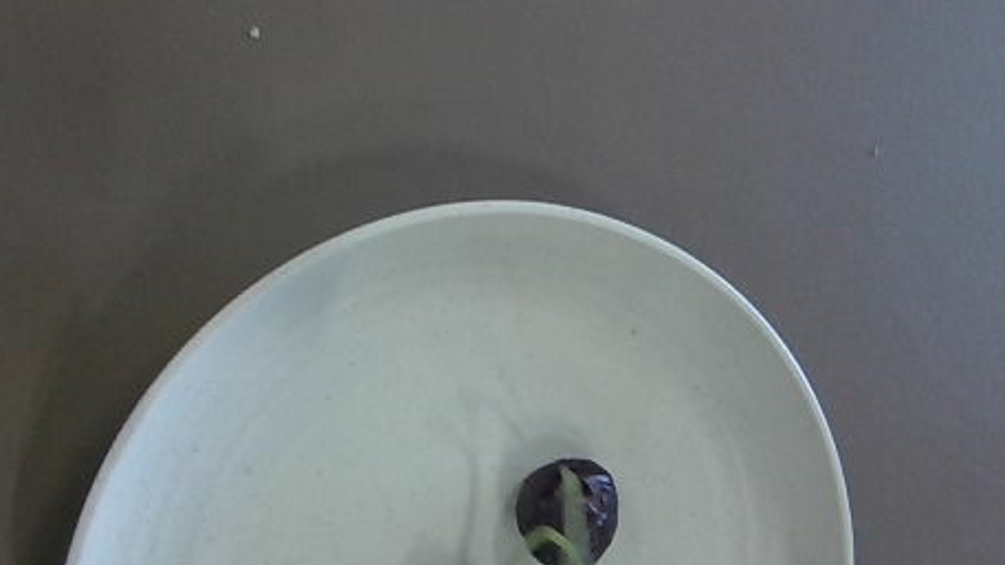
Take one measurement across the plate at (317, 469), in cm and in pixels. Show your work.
Real span ≈ 19.3 cm
Edges: (108, 459), (836, 459)
Span in pixels = 836 − 108 = 728 px
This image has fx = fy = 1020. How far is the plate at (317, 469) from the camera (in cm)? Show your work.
Distance from the camera = focal length × real span ÷ span in pixels = 1020 × 19.3 ÷ 728 = 27.0 cm
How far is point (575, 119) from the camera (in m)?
0.297
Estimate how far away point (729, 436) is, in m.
0.291
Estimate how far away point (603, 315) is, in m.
0.282
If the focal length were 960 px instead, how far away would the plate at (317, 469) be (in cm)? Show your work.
Distance from the camera = focal length × real span ÷ span in pixels = 960 × 19.3 ÷ 728 = 25.5 cm
